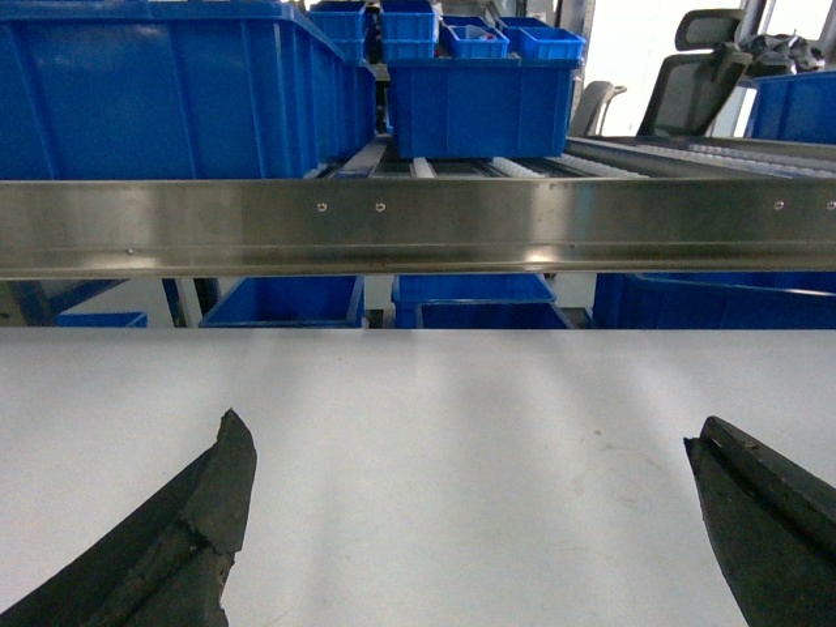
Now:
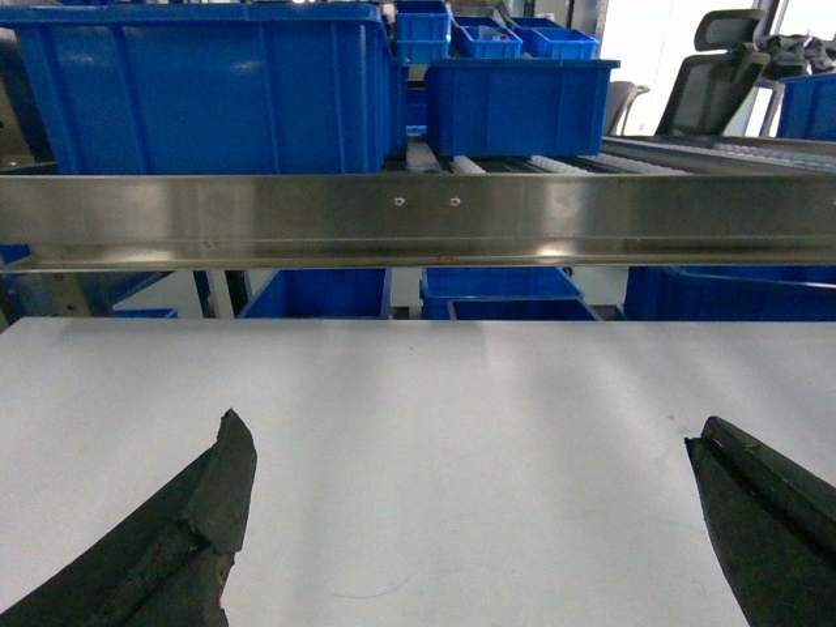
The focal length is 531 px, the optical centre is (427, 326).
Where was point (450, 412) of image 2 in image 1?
[367, 426]
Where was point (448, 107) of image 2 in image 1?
[406, 108]
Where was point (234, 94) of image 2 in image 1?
[144, 96]
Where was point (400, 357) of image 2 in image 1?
[327, 367]
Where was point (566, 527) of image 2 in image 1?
[465, 551]
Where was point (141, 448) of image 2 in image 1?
[38, 465]
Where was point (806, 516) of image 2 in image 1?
on the gripper
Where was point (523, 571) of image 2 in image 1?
[410, 600]
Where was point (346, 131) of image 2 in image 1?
[264, 134]
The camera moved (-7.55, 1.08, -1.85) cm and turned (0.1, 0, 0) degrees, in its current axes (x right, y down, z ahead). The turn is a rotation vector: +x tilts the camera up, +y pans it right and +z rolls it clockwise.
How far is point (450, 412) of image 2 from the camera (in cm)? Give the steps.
Same point in image 1: (367, 426)
Lens distortion: small
With the camera's turn undone = (367, 426) rotated by (-0.1, 0, 0) degrees = (367, 427)
Shift in x = 367 - 450 = -83 px
Pixels from centre = 367 - 427 = -60 px
Depth = (focal length · move right - pixels from centre · move ahead) / shift = (531 · (-7.55) - (-60) · (-1.85)) / (-83) = (-4009.05 - 111) / (-83) = -4120.05 / (-83) = 49.6 cm
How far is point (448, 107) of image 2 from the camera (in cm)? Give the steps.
Same point in image 1: (406, 108)
Lens distortion: small
With the camera's turn undone = (406, 108) rotated by (-0.1, 0, 0) degrees = (406, 109)
Shift in x = 406 - 448 = -42 px
Pixels from centre = 406 - 427 = -21 px
Depth = (focal length · move right - pixels from centre · move ahead) / shift = (531 · (-7.55) - (-21) · (-1.85)) / (-42) = (-4009.05 - 38.85) / (-42) = -4047.9 / (-42) = 96.4 cm
